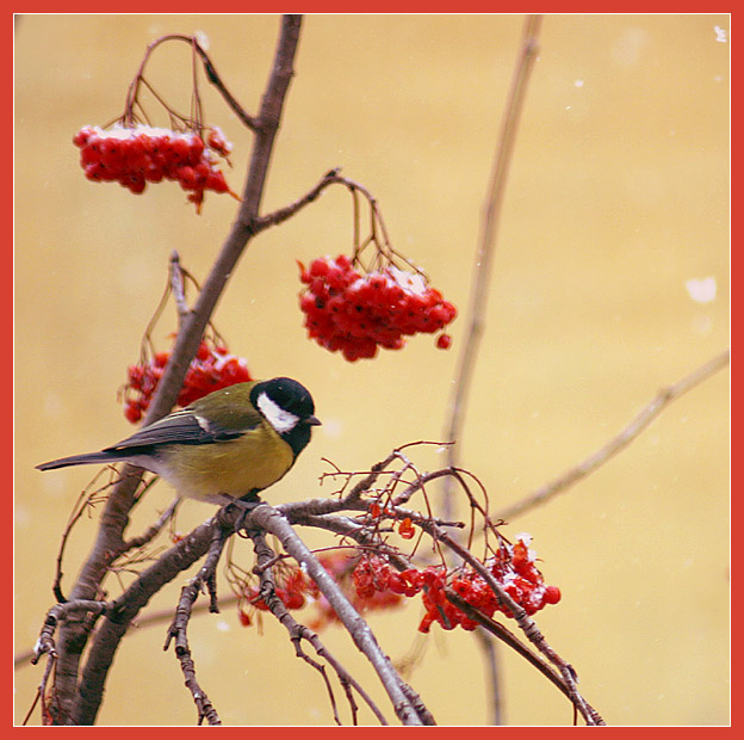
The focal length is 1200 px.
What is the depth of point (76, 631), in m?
0.677
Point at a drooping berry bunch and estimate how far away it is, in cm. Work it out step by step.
Location: (463, 585)
Opposite edges: (355, 585), (556, 587)
Size in the image = sqrt((556 - 355)**2 + (587 - 585)**2) = 201 px
Physical size ~ 9.5 cm
Depth = focal length * physical size / size in the image = 1200 * 9.5 / 201 = 56.7 cm
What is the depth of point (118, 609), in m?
0.650
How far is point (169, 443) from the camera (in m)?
0.685
